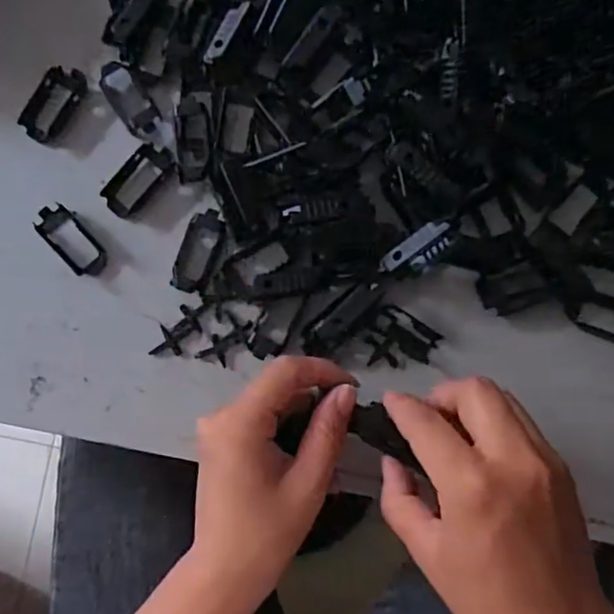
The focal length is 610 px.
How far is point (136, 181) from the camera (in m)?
0.370
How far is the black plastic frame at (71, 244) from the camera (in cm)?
36.7
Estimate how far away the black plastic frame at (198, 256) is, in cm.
36.4
